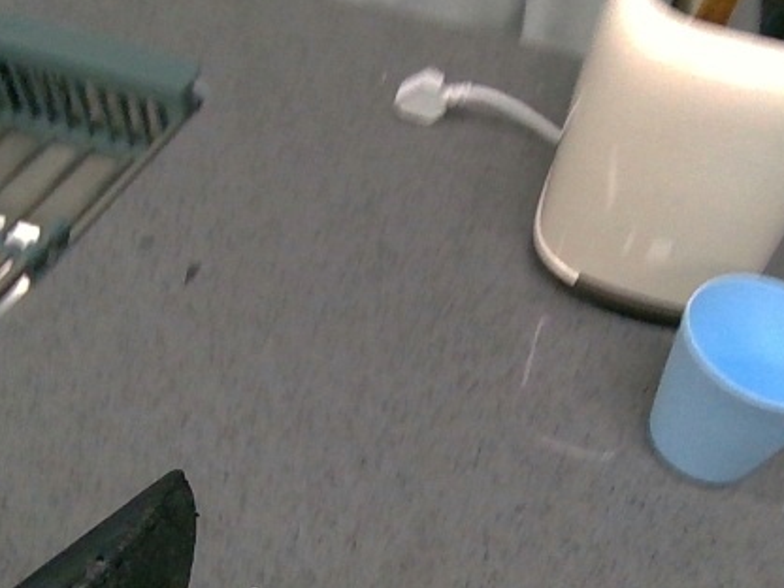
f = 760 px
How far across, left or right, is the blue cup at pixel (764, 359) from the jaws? 6.2 inches right
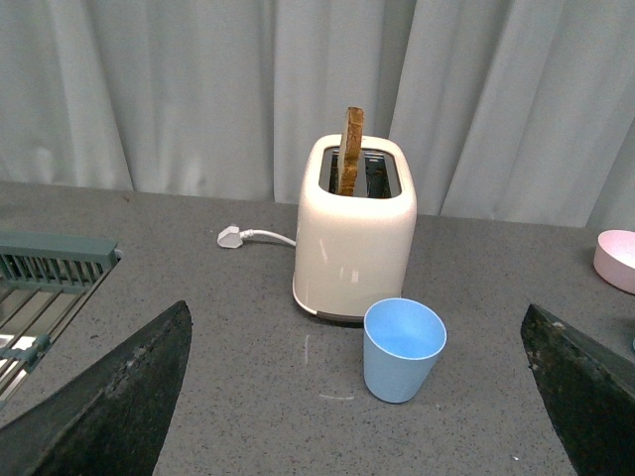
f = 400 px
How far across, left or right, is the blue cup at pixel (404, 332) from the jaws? 3.3 inches right
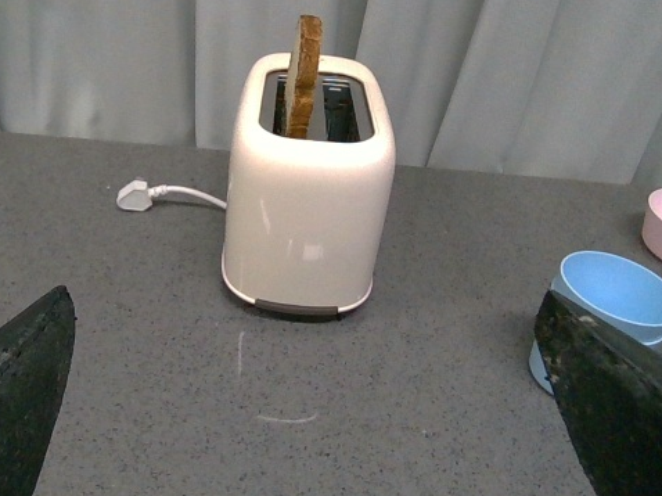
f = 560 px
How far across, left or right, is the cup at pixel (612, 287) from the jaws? 10.9 inches right
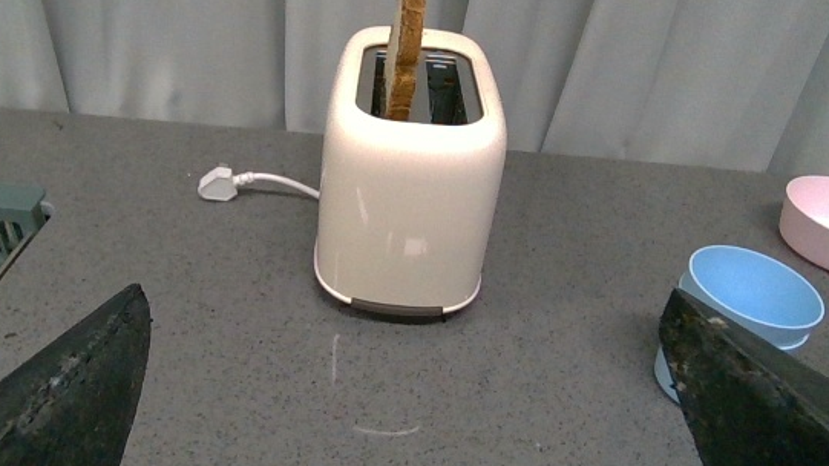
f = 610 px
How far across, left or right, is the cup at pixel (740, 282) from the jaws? 10.8 inches right
